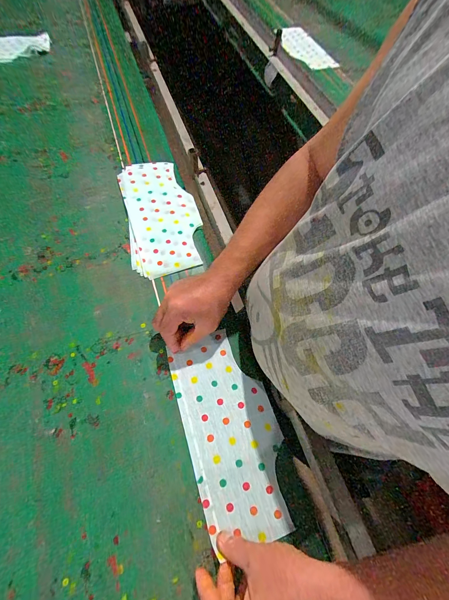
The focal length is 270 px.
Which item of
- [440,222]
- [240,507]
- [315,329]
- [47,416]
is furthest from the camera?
[47,416]

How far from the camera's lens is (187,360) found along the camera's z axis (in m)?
0.443

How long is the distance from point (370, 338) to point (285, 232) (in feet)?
0.766

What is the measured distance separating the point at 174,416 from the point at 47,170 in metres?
0.587

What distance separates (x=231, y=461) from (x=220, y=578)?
11.7cm

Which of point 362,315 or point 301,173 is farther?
point 301,173

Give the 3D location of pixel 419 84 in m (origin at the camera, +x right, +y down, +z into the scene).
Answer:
(0.144, -0.159, 0.203)

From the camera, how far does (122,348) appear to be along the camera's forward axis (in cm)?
44.5

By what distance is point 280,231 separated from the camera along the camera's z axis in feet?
1.379

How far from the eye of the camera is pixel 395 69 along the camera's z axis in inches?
8.96

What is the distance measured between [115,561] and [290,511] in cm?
22.3

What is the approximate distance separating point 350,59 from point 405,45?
1.009 metres

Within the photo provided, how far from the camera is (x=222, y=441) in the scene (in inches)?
15.37

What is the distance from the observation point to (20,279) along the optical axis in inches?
19.91

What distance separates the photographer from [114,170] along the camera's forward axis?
640 mm

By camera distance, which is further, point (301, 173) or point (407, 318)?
point (301, 173)

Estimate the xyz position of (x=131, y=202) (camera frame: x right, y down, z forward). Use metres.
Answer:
(-0.198, -0.206, 0.584)

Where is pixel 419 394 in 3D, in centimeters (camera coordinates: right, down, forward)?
(14.6, 7.1, 20.5)

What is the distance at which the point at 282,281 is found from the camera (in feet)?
1.084

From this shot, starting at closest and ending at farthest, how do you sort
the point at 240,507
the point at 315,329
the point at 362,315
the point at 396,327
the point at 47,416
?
1. the point at 396,327
2. the point at 362,315
3. the point at 315,329
4. the point at 240,507
5. the point at 47,416

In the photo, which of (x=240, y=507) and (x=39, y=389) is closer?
(x=240, y=507)

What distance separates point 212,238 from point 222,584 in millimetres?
578

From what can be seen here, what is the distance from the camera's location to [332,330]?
0.859ft
